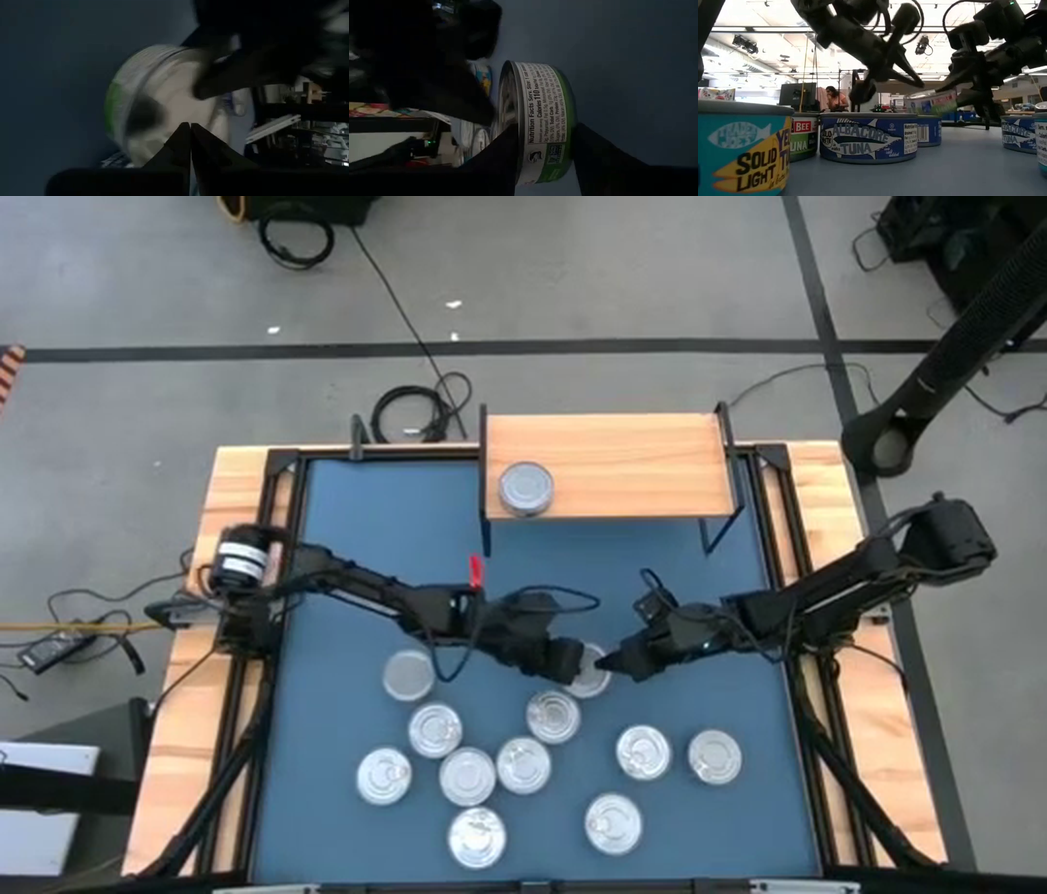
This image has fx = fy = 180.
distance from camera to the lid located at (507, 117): 13.6 centimeters
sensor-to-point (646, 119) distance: 12.3 centimeters
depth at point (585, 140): 8.0 centimeters
